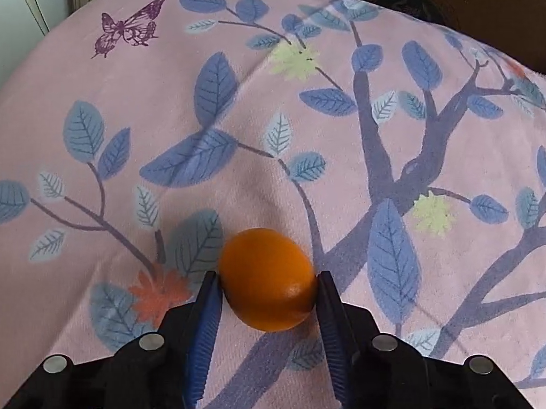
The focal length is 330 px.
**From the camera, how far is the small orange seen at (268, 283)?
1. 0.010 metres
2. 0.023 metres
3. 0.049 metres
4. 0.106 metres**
4. 0.106 metres

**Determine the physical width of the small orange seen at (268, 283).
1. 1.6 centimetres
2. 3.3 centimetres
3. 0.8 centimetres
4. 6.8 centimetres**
2. 3.3 centimetres

